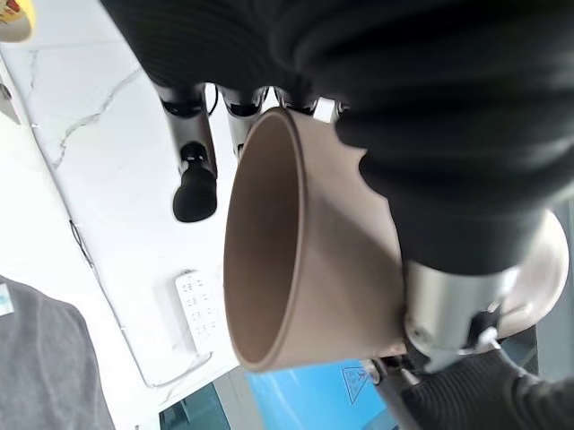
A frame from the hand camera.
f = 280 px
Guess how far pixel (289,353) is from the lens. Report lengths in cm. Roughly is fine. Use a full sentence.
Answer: Along the camera's viewing axis, pixel (289,353) is 9 cm out.
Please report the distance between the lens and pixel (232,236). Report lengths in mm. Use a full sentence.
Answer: From the lens, pixel (232,236) is about 154 mm away.
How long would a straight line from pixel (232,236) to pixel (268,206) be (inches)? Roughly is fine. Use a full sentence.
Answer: Measured in 3D, the distance from pixel (232,236) to pixel (268,206) is 1 in.
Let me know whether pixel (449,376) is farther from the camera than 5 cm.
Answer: yep
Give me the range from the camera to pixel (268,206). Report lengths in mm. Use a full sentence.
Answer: The estimated depth of pixel (268,206) from the camera is 149 mm.
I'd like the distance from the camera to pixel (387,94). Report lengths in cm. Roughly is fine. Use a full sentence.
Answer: The camera sees pixel (387,94) at a depth of 5 cm.
